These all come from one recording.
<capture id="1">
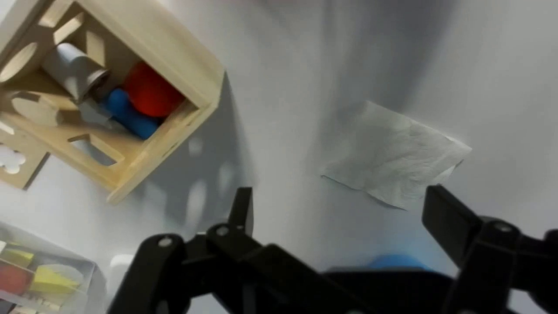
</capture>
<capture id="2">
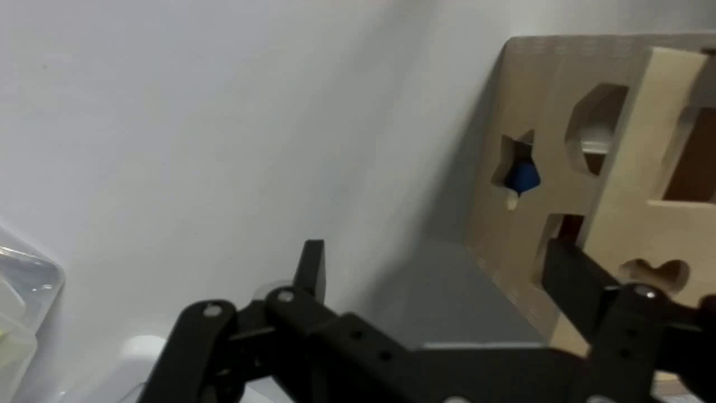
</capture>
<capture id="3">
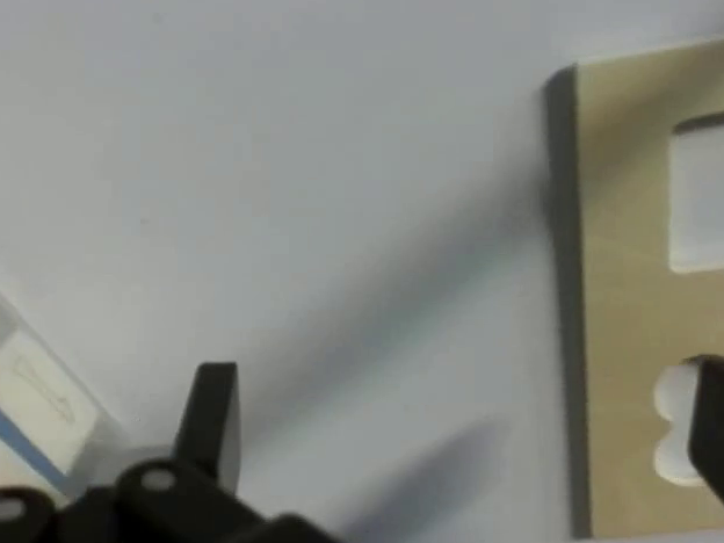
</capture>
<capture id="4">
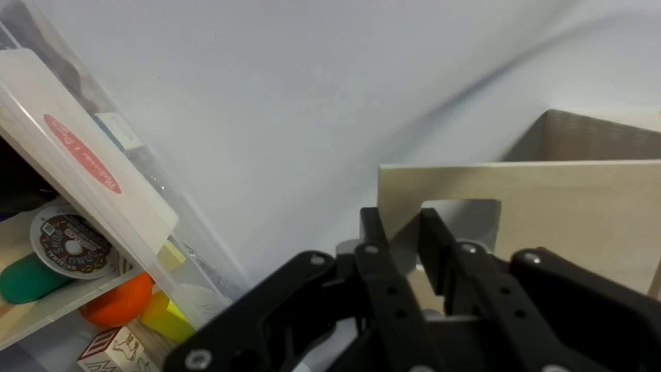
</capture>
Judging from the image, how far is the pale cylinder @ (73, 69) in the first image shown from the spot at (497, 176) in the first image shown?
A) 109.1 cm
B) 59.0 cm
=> B) 59.0 cm
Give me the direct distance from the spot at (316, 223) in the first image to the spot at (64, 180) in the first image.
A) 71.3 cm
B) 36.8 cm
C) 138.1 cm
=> B) 36.8 cm
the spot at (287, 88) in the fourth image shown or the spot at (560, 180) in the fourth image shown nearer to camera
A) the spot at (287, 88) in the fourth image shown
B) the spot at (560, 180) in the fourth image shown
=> B) the spot at (560, 180) in the fourth image shown
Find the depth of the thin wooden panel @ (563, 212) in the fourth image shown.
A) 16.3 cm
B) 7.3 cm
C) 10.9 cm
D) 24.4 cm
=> A) 16.3 cm
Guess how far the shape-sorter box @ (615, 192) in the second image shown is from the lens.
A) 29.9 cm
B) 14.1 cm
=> B) 14.1 cm
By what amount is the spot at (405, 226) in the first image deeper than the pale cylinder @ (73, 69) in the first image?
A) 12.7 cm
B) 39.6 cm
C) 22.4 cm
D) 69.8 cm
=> C) 22.4 cm
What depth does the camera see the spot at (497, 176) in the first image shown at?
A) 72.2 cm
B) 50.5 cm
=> B) 50.5 cm
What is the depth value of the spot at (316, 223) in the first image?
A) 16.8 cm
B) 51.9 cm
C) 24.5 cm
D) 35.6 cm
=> B) 51.9 cm
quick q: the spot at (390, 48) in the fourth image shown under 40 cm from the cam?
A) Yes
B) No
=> A) Yes
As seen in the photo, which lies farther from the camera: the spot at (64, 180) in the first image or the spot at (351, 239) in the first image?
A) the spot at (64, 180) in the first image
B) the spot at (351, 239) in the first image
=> B) the spot at (351, 239) in the first image
